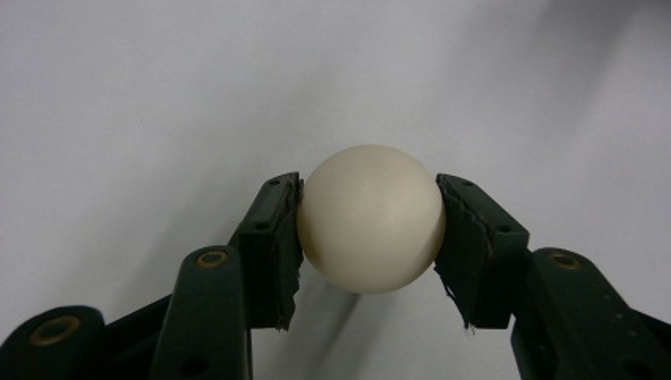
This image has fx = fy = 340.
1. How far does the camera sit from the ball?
2.8 in
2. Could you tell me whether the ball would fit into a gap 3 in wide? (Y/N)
Y
